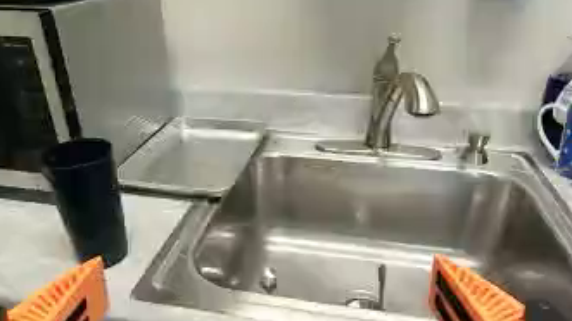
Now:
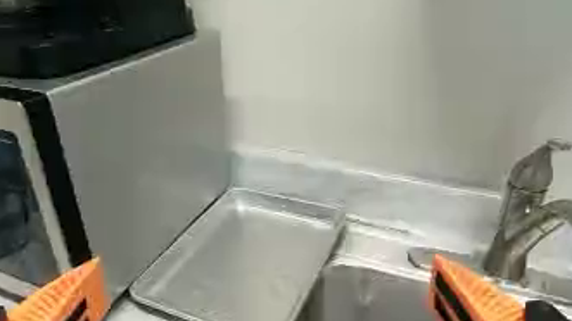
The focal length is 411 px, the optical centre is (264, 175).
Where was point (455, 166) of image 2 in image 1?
[341, 80]
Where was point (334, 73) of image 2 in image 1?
[248, 15]
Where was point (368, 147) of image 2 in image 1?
[279, 72]
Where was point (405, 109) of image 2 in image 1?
[302, 39]
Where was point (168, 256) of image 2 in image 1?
[134, 159]
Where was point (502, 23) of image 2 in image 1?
out of view
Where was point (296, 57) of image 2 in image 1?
[218, 5]
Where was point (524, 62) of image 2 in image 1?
out of view
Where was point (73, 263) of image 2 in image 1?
[72, 142]
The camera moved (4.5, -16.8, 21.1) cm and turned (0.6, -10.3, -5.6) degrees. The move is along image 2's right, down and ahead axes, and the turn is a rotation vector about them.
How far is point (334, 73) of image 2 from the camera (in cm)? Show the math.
Same point in image 1: (248, 15)
Lens distortion: small
With the camera's turn undone = (248, 15) rotated by (-0.6, 10.3, 5.6) degrees = (338, 21)
Disparity in y = 21 - 73 = -52 px
Pixels from centre = 21 - 175 = -154 px
Depth = (focal length * move down - pixels from centre * move ahead) / disparity = (411 * (-16.8) - (-154) * 21.1) / (-52) = (-6904.8 - (-3249.4)) / (-52) = -3655.4 / (-52) = 70.3 cm
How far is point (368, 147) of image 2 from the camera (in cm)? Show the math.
Same point in image 1: (279, 72)
Lens distortion: small
With the camera's turn undone = (279, 72) rotated by (-0.6, 10.3, 5.6) degrees = (364, 80)
Disparity in y = 80 - 147 = -67 px
Pixels from centre = 80 - 175 = -95 px
Depth = (focal length * move down - pixels from centre * move ahead) / disparity = (411 * (-16.8) - (-95) * 21.1) / (-67) = (-6904.8 - (-2004.5)) / (-67) = -4900.3 / (-67) = 73.1 cm
